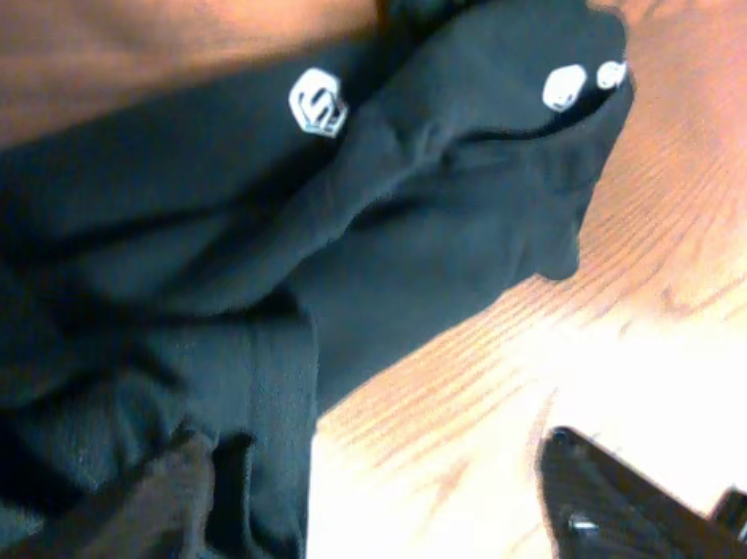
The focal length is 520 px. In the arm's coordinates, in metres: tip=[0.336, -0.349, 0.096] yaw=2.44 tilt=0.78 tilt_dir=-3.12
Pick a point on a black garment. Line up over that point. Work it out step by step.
Black garment: pixel (126, 274)
Going straight down, the gripper lands at: (240, 397)
Offset right in the picture ≈ -0.027 m
Offset up in the picture ≈ 0.033 m
Picture right, in the arm's axes = (cos(yaw), sin(yaw)) = (cos(2.44), sin(2.44)) = (-0.764, 0.645)
Picture up, in the arm's axes = (-sin(yaw), cos(yaw)) = (-0.645, -0.764)
Move = offset right · picture right + offset up · picture up = -0.027 · (-0.764, 0.645) + 0.033 · (-0.645, -0.764) = (-0.001, -0.043) m
Target = tip + move = (0.336, -0.349) + (-0.001, -0.043) = (0.335, -0.392) m
Distance to move = √((-0.001)² + (-0.043)²) = 0.043 m
Lined up before moving (within 0.02 m)? 0.043 ≥ 0.02, so no
